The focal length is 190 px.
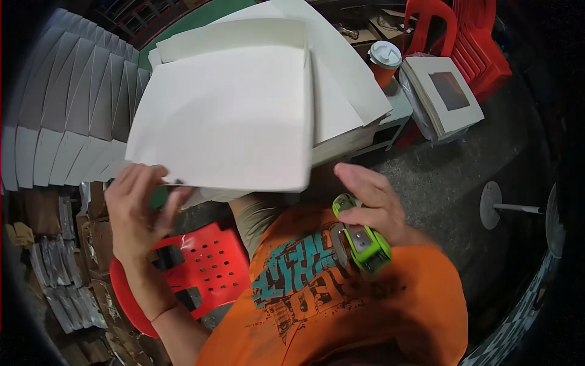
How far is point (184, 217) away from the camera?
123.2 centimetres

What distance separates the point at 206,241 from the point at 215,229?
0.08 m

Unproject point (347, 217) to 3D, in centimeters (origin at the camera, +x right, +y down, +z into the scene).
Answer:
(6.4, 3.5, 18.1)

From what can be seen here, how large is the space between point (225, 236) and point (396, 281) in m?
0.68

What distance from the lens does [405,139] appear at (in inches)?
38.63

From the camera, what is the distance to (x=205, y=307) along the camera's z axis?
689 mm

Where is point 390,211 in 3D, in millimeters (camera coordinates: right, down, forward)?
(108, 30, 169)

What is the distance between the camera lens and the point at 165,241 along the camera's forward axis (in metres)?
0.72

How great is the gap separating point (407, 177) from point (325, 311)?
1087 mm

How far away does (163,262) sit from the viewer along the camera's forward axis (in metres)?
1.06

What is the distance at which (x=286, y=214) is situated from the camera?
52.7cm

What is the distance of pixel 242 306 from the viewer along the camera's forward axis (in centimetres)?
25.2

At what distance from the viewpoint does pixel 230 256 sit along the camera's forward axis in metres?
0.74

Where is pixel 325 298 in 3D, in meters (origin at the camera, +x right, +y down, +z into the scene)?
(0.055, 0.157, 0.216)

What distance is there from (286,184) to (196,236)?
0.76m

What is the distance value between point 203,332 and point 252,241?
35.3 centimetres

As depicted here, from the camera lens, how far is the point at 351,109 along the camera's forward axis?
0.756 ft
